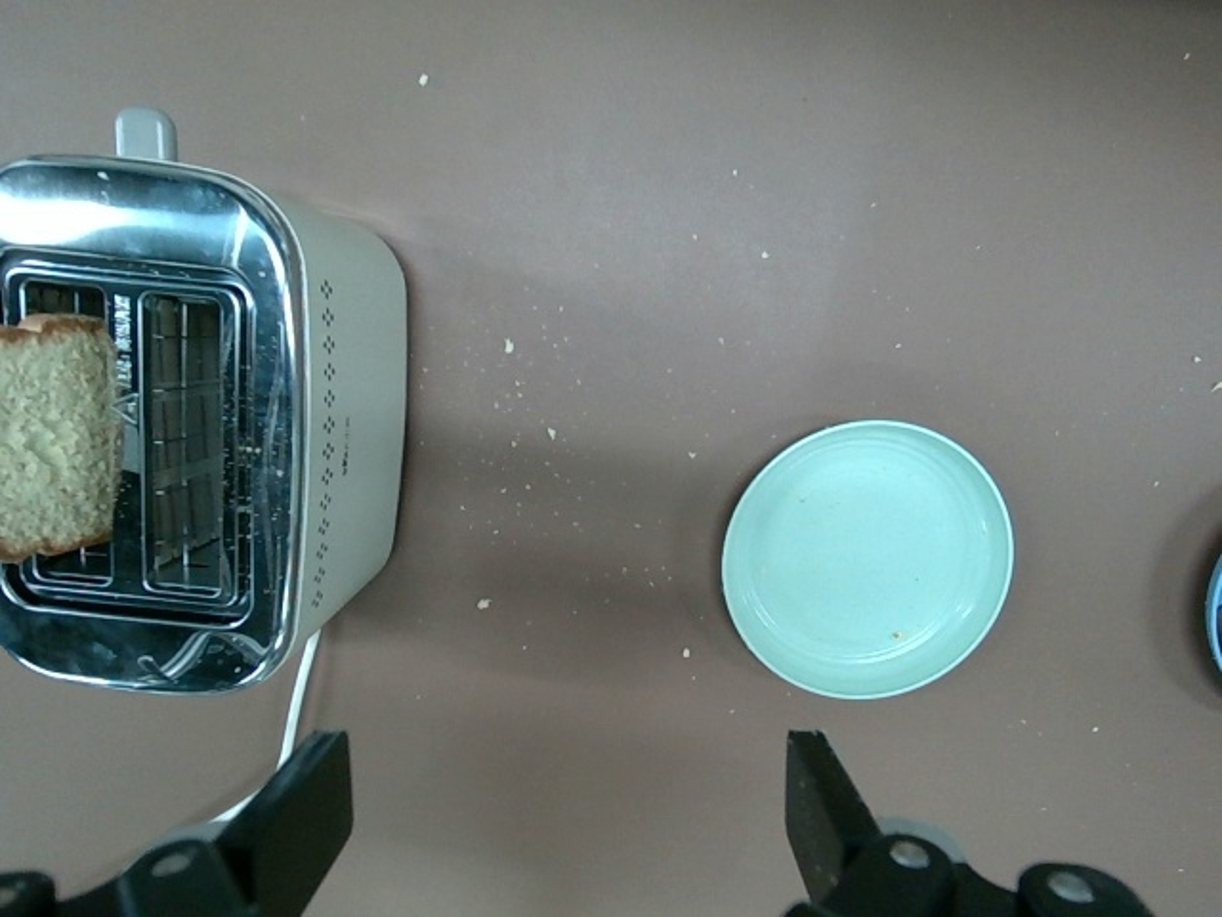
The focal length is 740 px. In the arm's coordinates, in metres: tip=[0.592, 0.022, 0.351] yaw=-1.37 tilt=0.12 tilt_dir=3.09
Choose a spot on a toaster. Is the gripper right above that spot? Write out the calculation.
Toaster: pixel (252, 306)
Where the gripper would land: (618, 450)
Error right in the image ≈ -0.153 m
Error up in the image ≈ 0.102 m
Image right, in the arm's axes = (cos(yaw), sin(yaw)) = (cos(-1.37), sin(-1.37)) = (0.199, -0.980)
Image up, in the arm's axes = (-sin(yaw), cos(yaw)) = (0.980, 0.199)
Move = error right × image right + error up × image up = -0.153 × (0.199, -0.980) + 0.102 × (0.980, 0.199) = (0.070, 0.170) m
Target = tip + move = (0.592, 0.022) + (0.070, 0.170) = (0.662, 0.192) m
Distance to move = √(0.070² + 0.170²) = 0.184 m
Lined up (within 0.02 m)? 0.184 ≥ 0.02, so no
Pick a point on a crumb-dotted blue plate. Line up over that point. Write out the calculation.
Crumb-dotted blue plate: pixel (867, 562)
Where the gripper would land: (618, 450)
Error right in the image ≈ 0.176 m
Error up in the image ≈ -0.083 m
Image right, in the arm's axes = (cos(yaw), sin(yaw)) = (cos(-1.37), sin(-1.37)) = (0.199, -0.980)
Image up, in the arm's axes = (-sin(yaw), cos(yaw)) = (0.980, 0.199)
Move = error right × image right + error up × image up = 0.176 × (0.199, -0.980) + (-0.083) × (0.980, 0.199) = (-0.046, -0.189) m
Target = tip + move = (0.592, 0.022) + (-0.046, -0.189) = (0.546, -0.167) m
Distance to move = √((-0.046)² + (-0.189)²) = 0.195 m
Already lined up (within 0.02 m)? 0.195 ≥ 0.02, so no
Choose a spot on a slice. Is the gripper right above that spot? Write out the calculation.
Slice: pixel (58, 358)
Where the gripper would land: (618, 450)
Error right in the image ≈ -0.238 m
Error up in the image ≈ 0.081 m
Image right, in the arm's axes = (cos(yaw), sin(yaw)) = (cos(-1.37), sin(-1.37)) = (0.199, -0.980)
Image up, in the arm's axes = (-sin(yaw), cos(yaw)) = (0.980, 0.199)
Move = error right × image right + error up × image up = -0.238 × (0.199, -0.980) + 0.081 × (0.980, 0.199) = (0.032, 0.249) m
Target = tip + move = (0.592, 0.022) + (0.032, 0.249) = (0.624, 0.271) m
Distance to move = √(0.032² + 0.249²) = 0.251 m
Lined up (within 0.02 m)? 0.251 ≥ 0.02, so no
